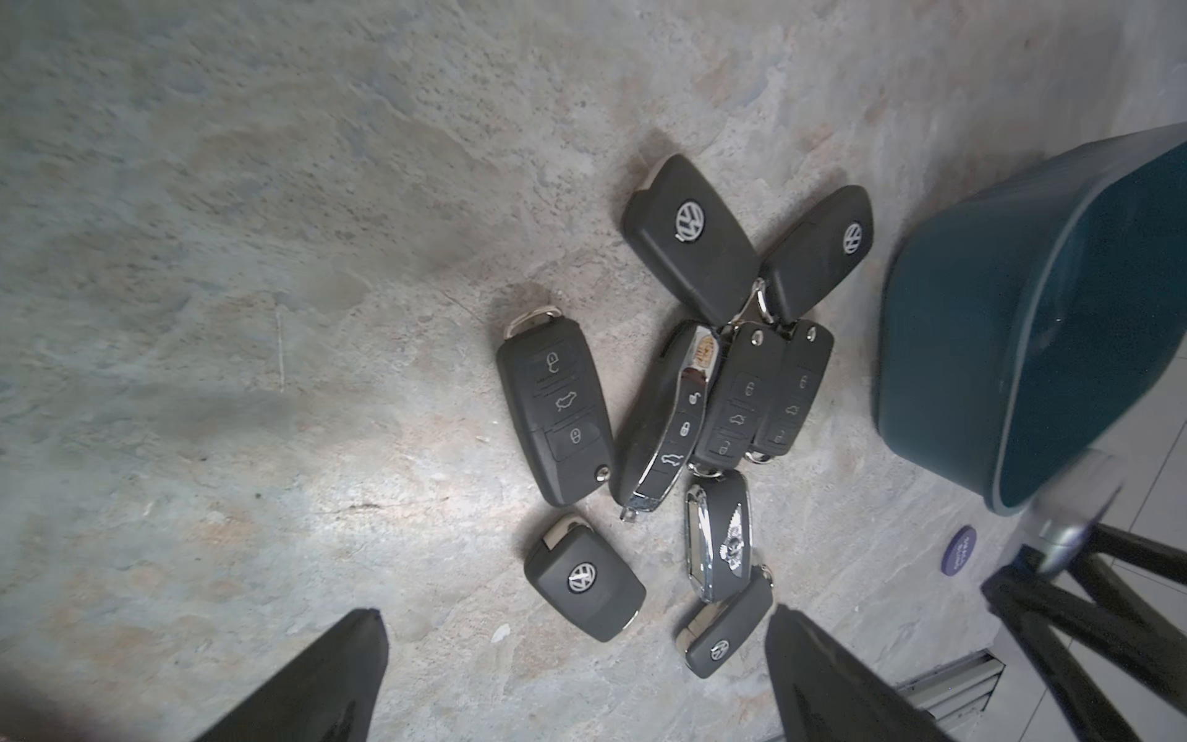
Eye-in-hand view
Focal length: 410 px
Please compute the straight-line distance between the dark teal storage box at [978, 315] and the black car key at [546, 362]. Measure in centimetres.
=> 19.8
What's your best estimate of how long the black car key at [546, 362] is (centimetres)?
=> 6.7
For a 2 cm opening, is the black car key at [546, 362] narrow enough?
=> nope
